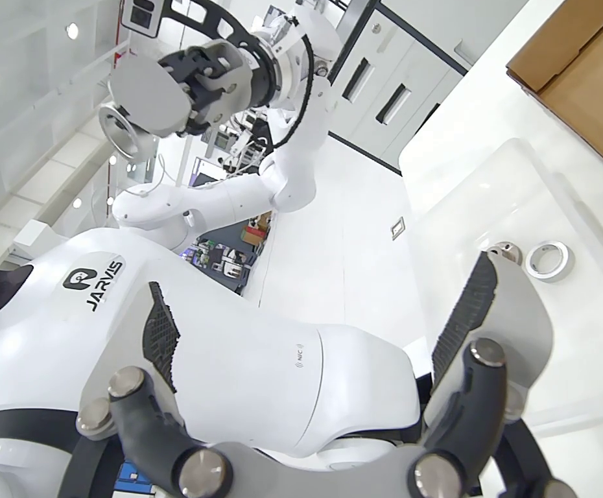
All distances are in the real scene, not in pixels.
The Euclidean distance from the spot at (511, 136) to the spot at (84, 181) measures 5.830 m.
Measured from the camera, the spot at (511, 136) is 0.478 m away.
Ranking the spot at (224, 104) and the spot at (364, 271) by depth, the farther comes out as the spot at (364, 271).
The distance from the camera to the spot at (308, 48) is 0.315 m.
